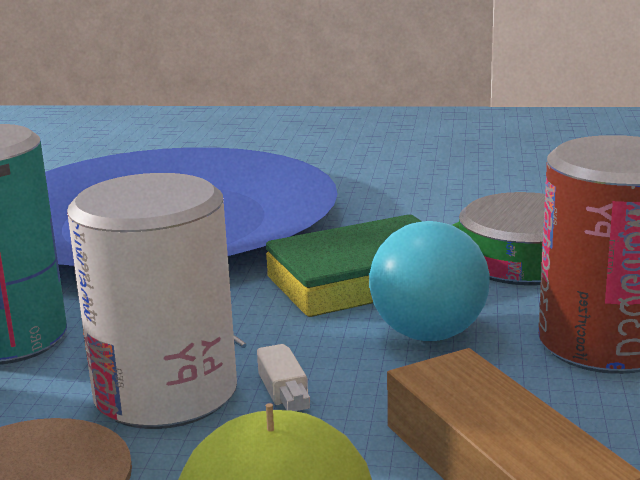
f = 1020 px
**Question:** Could you work out the distance between the point at x=287, y=204 and the can near x=154, y=298?
A. 189 millimeters
B. 306 millimeters
C. 72 millimeters
D. 116 millimeters
**Answer:** B

**Question:** Give me the range from the camera to the point at x=143, y=354.
A. 477 millimeters
B. 153 millimeters
C. 271 millimeters
D. 842 millimeters
**Answer:** A

**Question:** Is it the point at x=221, y=334 or the point at x=311, y=154 that's closer to the camera?
A. the point at x=311, y=154
B. the point at x=221, y=334
**Answer:** B

**Question:** Under 400 millimeters from the camera, the ball near x=429, y=281?
A. Yes
B. No
**Answer:** B

**Question:** Would the plug near x=283, y=377 be more than 1000 millimeters from the camera in this shot?
A. Yes
B. No
**Answer:** B

**Question:** which is deeper the point at x=287, y=204 or the can near x=154, y=298
A. the can near x=154, y=298
B. the point at x=287, y=204
**Answer:** B

**Question:** Of the point at x=144, y=439 and the point at x=274, y=161, which one is farther from the camera?
A. the point at x=144, y=439
B. the point at x=274, y=161
**Answer:** B

